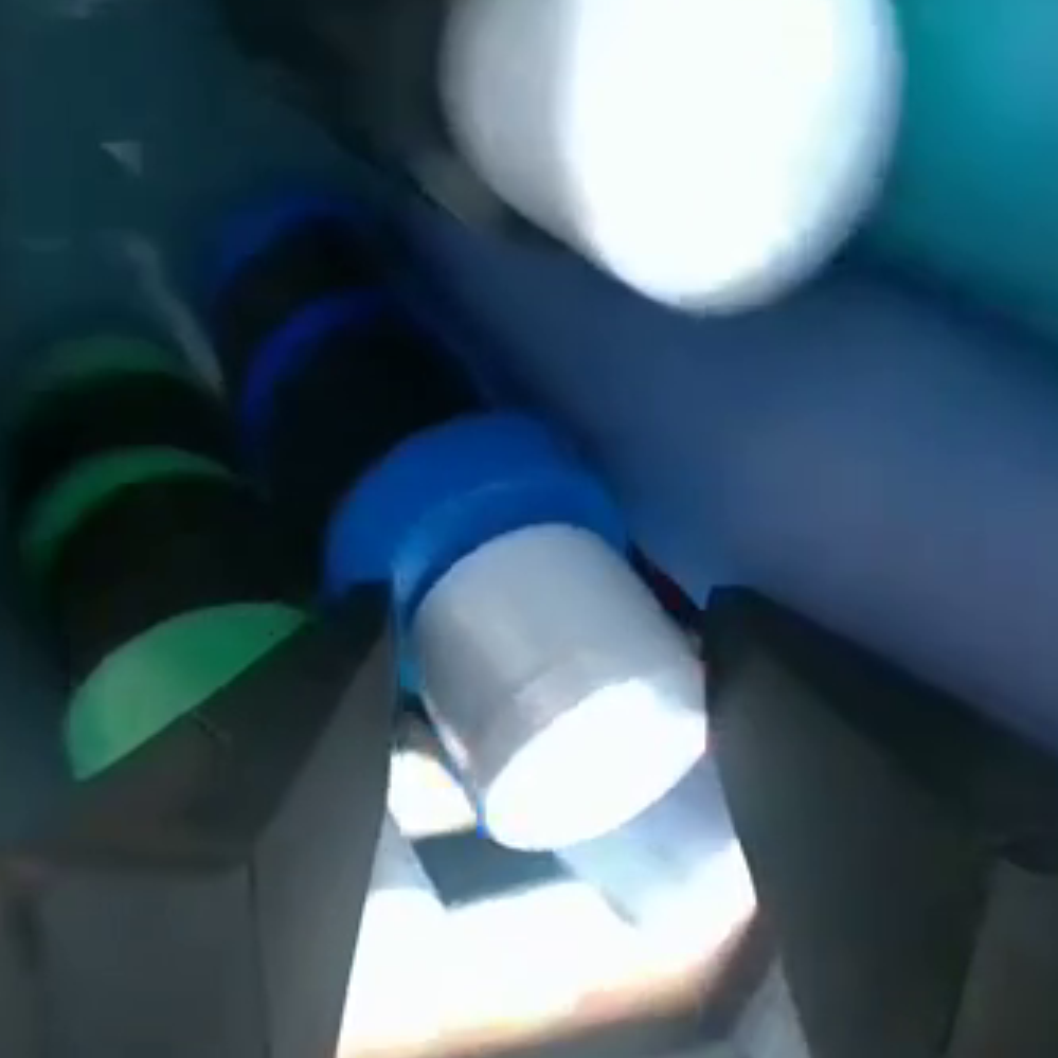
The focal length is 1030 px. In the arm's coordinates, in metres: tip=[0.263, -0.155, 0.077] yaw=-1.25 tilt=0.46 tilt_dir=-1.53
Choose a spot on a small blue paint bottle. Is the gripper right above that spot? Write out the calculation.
Small blue paint bottle: at (525, 640)
Spot straight below the gripper: (567, 676)
Offset right in the picture ≈ -0.009 m
Offset up in the picture ≈ 0.013 m
Picture right, in the arm's axes = (cos(yaw), sin(yaw)) = (cos(-1.25), sin(-1.25)) = (0.315, -0.949)
Picture up, in the arm's axes = (-sin(yaw), cos(yaw)) = (0.949, 0.315)
Move = offset right × picture right + offset up × picture up = -0.009 × (0.315, -0.949) + 0.013 × (0.949, 0.315) = (0.010, 0.013) m
Goal = tip + move = (0.263, -0.155) + (0.010, 0.013) = (0.273, -0.142) m
Distance to move = √(0.010² + 0.013²) = 0.016 m
Lined up (within 0.02 m)? 0.016 < 0.02, so yes
